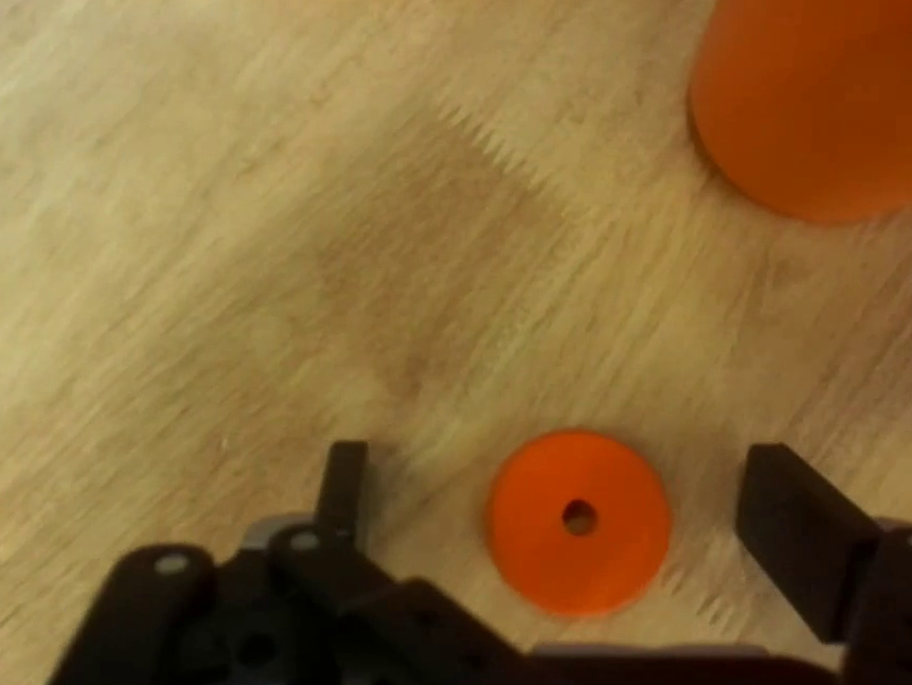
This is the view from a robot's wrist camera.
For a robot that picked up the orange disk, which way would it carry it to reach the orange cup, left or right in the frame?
Right
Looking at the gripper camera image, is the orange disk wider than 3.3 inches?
No
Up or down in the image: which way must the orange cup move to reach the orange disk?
Down
